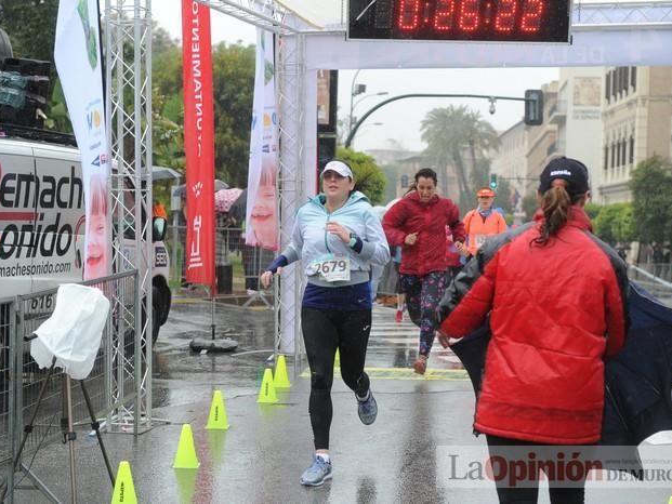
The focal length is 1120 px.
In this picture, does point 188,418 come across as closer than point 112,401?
No

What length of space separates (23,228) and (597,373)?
7.35m

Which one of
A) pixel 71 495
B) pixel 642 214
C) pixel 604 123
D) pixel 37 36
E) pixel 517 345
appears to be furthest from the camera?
pixel 604 123

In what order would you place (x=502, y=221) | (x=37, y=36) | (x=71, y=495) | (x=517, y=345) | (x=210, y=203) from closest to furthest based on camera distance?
(x=517, y=345), (x=71, y=495), (x=210, y=203), (x=502, y=221), (x=37, y=36)

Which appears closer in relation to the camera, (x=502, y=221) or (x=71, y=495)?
(x=71, y=495)

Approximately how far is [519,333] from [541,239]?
381 millimetres

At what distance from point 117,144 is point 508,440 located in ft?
16.1

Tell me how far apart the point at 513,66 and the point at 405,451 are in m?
5.72

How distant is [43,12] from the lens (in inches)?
1029

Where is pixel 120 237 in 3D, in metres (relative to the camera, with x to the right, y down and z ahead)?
(-1.63, -0.11, 8.45)

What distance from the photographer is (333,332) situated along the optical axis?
23.2 ft

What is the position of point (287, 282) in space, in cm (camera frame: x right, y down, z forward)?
(-56, 35, 1277)

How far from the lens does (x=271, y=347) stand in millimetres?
14401

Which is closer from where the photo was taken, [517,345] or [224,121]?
[517,345]

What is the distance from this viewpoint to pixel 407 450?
25.9 feet

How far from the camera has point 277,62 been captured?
12.2m

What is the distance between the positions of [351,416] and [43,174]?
3.99m

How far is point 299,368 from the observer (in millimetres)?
11814

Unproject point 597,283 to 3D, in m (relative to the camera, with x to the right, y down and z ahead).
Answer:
(1.02, 0.12, 4.33)

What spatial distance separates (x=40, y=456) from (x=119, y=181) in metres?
2.12

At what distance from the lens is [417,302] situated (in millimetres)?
10966

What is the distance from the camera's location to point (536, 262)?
4372mm

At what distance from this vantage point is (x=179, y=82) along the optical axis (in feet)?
173
